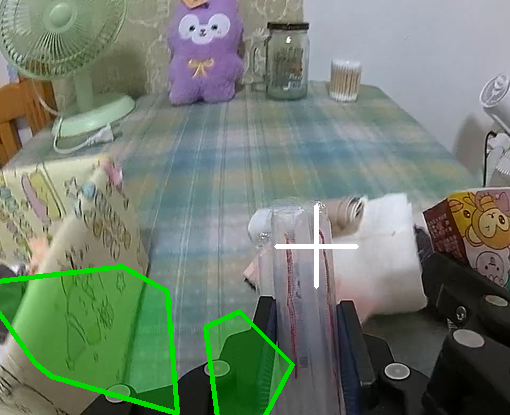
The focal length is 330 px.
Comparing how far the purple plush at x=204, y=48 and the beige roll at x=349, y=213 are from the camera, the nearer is the beige roll.
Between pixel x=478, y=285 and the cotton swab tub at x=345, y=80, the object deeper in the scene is the cotton swab tub at x=345, y=80.
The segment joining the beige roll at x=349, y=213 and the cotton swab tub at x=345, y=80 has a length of 41.4 cm.
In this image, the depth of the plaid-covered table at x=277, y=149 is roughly 40.3 cm.
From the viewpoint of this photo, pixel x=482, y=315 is 6.5 cm away.
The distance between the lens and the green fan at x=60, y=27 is 36.4 cm.
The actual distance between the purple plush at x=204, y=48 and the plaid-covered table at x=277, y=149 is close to 25.9 cm.
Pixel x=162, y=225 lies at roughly 29.2 cm from the camera.
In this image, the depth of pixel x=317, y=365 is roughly 9.5 cm.
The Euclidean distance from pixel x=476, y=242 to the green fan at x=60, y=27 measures 53.4 cm.
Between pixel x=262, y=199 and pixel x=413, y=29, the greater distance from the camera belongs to pixel x=413, y=29.
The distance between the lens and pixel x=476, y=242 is 9.4 cm.
